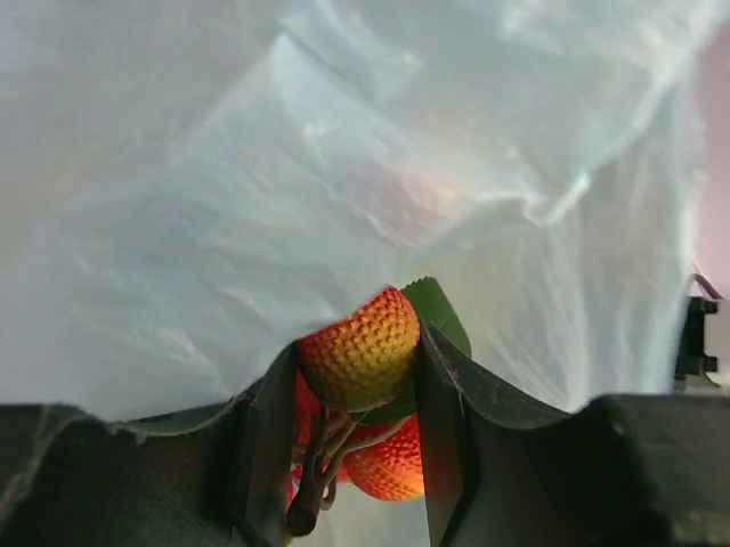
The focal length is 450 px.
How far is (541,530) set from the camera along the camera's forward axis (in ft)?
0.095

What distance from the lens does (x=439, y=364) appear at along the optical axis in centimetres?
9.9

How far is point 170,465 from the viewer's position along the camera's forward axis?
0.031 m

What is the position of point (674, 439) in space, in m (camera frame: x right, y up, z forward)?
(0.023, -0.012, 0.033)

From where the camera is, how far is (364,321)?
11.7cm

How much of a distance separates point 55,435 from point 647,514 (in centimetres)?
4.3

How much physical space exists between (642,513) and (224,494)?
3.1cm

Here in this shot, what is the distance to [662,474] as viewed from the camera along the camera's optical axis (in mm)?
31

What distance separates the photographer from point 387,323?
4.63 inches

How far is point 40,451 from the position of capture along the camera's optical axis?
3.2 cm

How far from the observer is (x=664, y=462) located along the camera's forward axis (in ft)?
0.105

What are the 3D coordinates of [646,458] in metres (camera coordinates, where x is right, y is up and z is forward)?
(0.020, -0.013, 0.032)

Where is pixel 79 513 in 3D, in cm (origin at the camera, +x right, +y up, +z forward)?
(-1.9, -1.6, 2.9)

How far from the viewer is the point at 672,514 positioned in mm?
30
